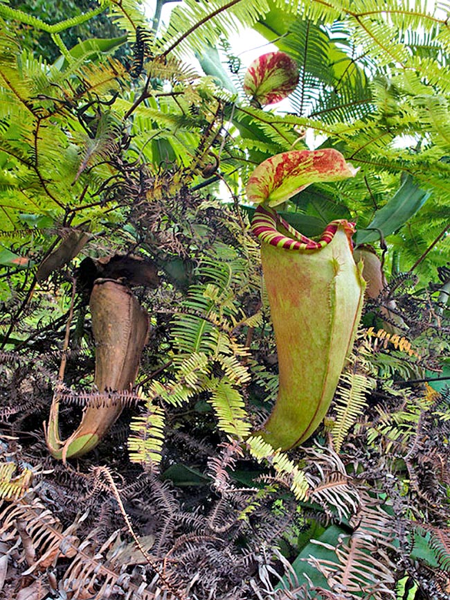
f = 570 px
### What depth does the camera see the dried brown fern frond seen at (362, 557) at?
392 millimeters

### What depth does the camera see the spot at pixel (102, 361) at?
448 millimeters

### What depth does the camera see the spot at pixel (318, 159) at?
437 millimeters

